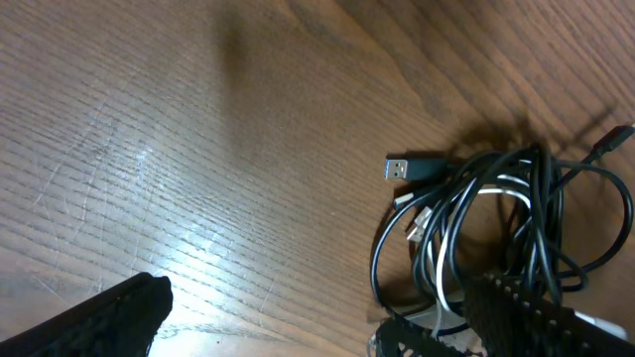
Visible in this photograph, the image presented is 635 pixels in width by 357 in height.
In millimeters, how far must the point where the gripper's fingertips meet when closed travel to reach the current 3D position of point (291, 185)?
102

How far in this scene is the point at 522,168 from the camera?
0.196 metres

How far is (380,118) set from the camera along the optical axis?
19.1cm

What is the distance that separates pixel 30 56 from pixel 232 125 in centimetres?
9.4

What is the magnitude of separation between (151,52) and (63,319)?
131 millimetres

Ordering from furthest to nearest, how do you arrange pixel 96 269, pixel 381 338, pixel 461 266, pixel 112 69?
pixel 461 266 > pixel 381 338 > pixel 96 269 > pixel 112 69

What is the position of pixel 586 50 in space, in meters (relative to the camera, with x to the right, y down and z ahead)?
(0.172, -0.083, 0.206)

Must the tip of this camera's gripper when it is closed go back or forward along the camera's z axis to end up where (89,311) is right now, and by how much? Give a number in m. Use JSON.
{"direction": "back", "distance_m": 0.026}

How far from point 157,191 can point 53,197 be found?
5.1 cm

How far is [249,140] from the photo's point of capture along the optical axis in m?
0.179

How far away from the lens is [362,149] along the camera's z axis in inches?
7.66

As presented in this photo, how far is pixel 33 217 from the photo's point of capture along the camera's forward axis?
16.7cm

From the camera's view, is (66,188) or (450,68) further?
(450,68)

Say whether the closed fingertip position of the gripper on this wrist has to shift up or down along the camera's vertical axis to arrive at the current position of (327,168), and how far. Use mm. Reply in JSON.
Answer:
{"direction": "up", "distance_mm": 40}

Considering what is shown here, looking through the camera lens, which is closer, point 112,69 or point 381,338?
point 112,69

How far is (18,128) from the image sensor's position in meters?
0.153

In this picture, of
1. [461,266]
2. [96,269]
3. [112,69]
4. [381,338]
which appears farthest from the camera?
[461,266]

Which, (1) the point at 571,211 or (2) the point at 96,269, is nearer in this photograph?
(2) the point at 96,269

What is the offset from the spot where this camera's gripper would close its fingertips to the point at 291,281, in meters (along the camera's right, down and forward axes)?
(-0.018, 0.033, 0.117)

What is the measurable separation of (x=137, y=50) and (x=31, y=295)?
149 mm

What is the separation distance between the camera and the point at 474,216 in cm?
22.8

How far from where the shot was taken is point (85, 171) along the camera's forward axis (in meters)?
0.166

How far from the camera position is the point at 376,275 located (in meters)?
0.220

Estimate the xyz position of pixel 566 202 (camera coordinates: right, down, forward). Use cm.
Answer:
(18.7, 1.8, 24.3)

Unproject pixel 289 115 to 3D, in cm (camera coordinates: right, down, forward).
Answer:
(-1.7, -3.5, 17.9)

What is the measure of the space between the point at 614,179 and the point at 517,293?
8.14 inches

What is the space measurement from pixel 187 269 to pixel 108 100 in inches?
4.05
